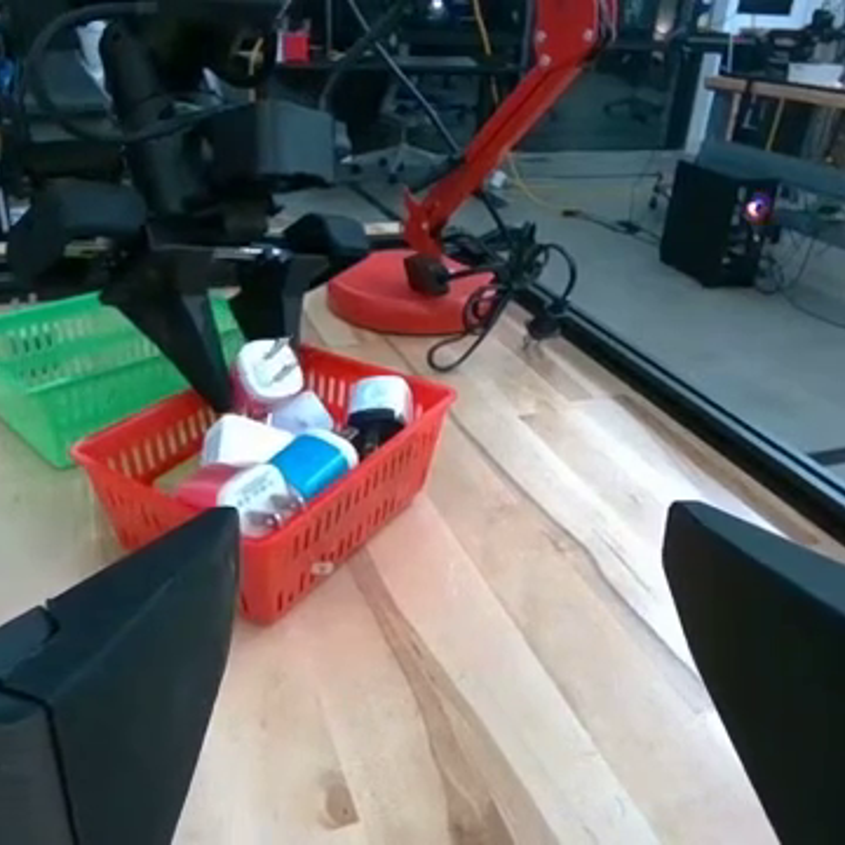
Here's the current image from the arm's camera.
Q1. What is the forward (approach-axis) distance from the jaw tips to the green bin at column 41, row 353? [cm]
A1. 36.0 centimeters.

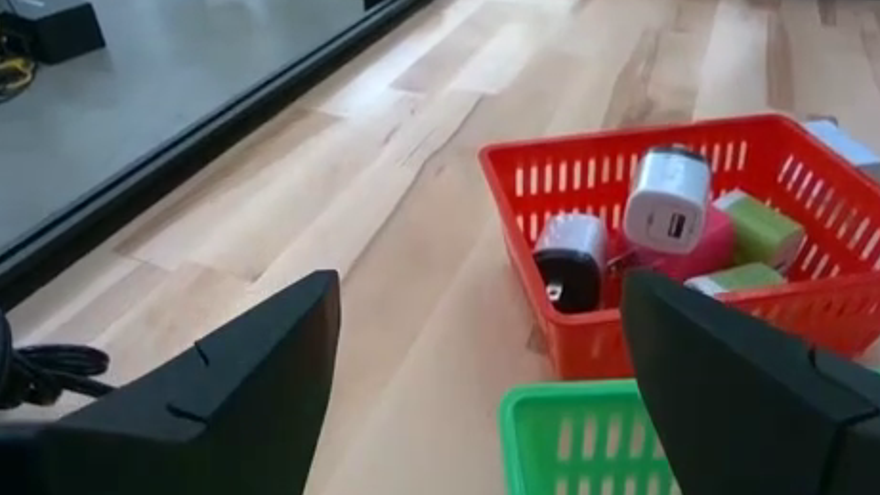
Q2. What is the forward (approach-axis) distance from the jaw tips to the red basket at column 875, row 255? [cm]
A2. 11.8 centimeters.

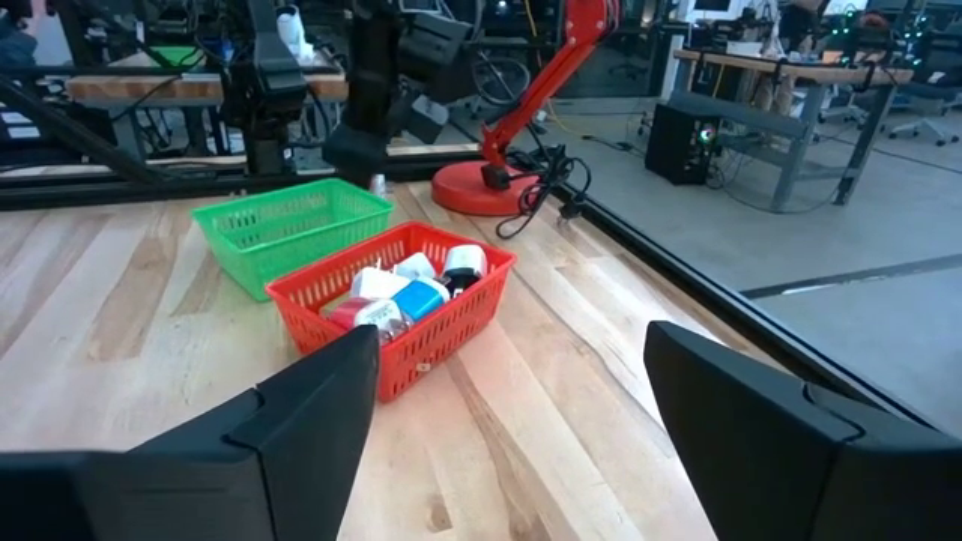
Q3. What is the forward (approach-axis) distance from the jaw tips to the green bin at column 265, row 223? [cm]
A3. 37.1 centimeters.

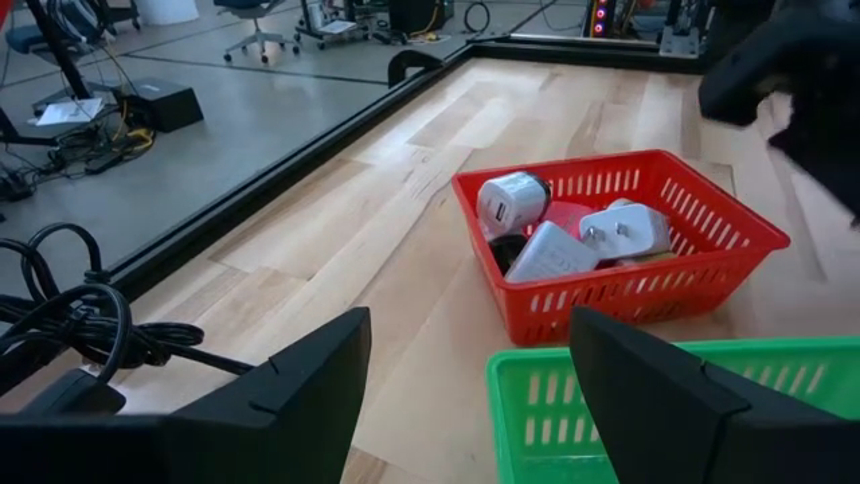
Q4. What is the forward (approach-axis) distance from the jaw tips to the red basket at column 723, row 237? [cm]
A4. 14.2 centimeters.

